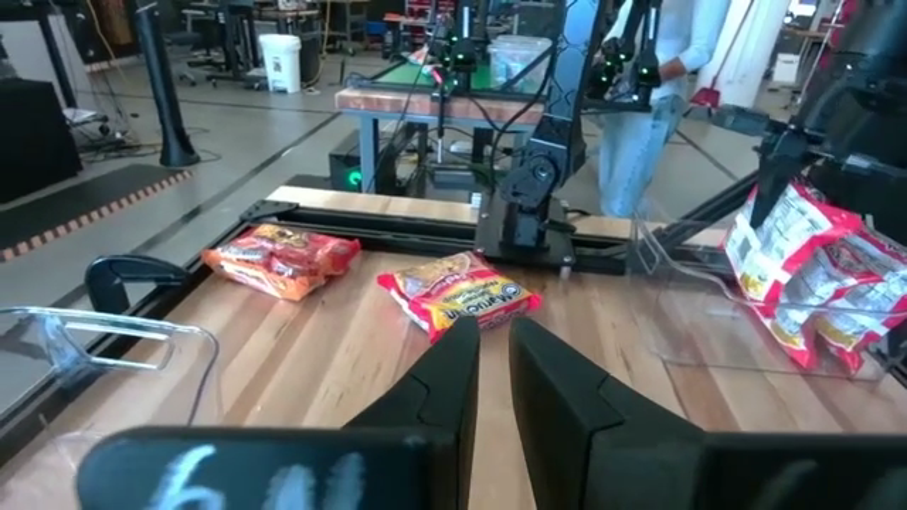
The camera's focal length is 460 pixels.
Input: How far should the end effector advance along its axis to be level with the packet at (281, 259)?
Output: 37.3cm
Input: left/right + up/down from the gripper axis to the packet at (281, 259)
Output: 20.3cm left, 11.7cm down
